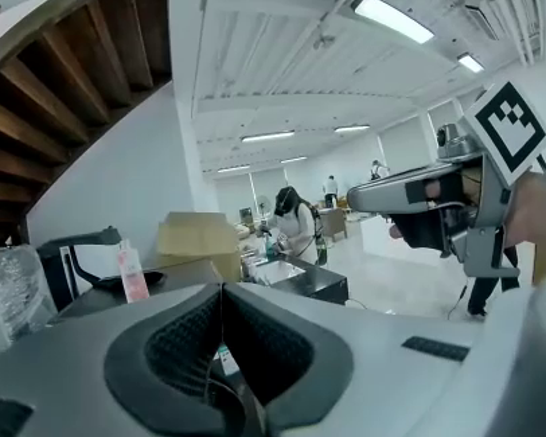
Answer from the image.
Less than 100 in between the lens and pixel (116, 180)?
Yep.

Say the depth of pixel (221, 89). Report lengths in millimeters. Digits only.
2230

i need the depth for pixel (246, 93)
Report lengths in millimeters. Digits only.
2540

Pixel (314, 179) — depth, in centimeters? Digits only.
612.9

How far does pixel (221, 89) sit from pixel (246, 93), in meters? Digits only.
0.443

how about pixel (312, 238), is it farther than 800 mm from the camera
Yep.

